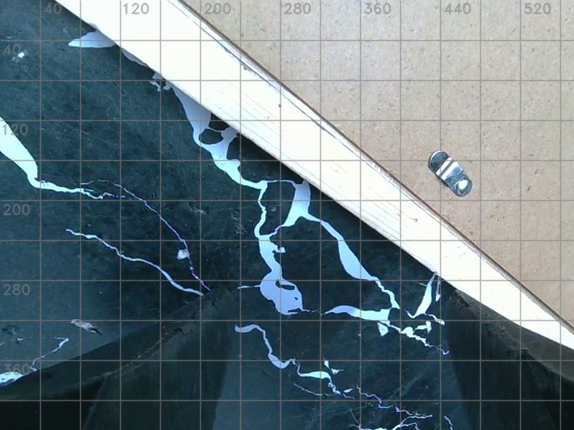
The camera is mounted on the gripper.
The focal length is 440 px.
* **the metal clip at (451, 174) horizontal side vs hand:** right
